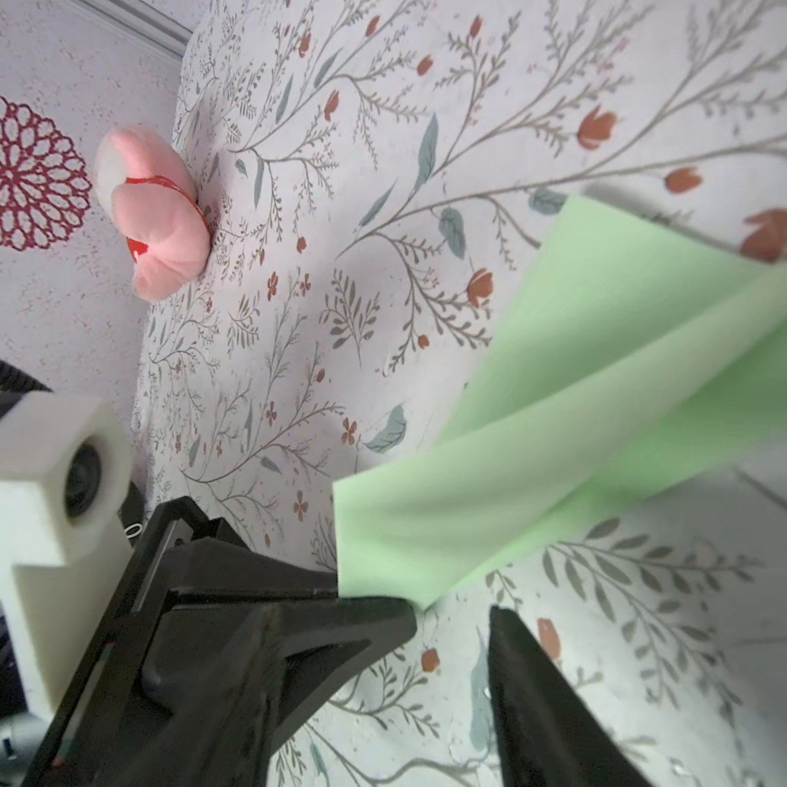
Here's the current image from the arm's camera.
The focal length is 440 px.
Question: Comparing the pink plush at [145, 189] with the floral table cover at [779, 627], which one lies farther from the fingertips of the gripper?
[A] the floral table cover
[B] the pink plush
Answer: B

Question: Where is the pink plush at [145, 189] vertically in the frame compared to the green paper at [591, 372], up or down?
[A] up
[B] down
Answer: A

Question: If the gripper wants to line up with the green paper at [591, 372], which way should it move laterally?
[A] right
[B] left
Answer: A

